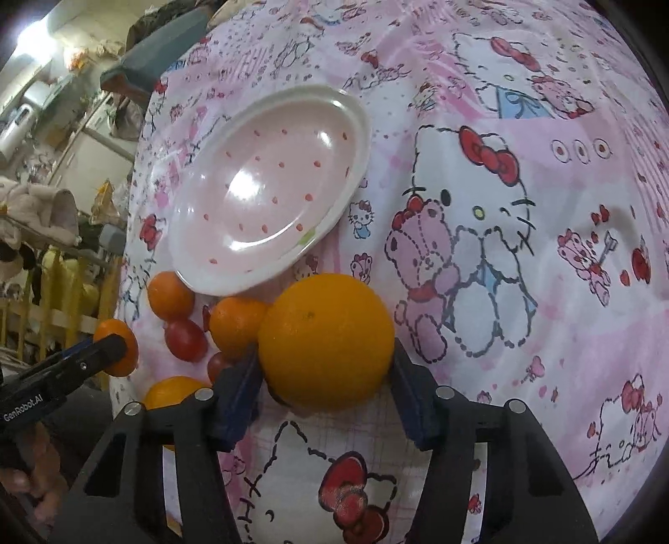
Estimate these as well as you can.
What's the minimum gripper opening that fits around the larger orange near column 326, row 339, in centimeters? 5.7
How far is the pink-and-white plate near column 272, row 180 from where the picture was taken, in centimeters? 20.4
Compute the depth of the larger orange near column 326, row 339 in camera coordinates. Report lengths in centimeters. 9.3
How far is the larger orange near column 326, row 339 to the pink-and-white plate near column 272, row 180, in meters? 0.159
